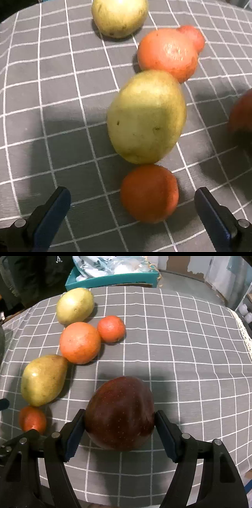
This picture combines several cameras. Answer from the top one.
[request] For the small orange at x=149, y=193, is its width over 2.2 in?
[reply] nope
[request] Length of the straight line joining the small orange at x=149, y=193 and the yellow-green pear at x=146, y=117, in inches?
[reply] about 2.0 in
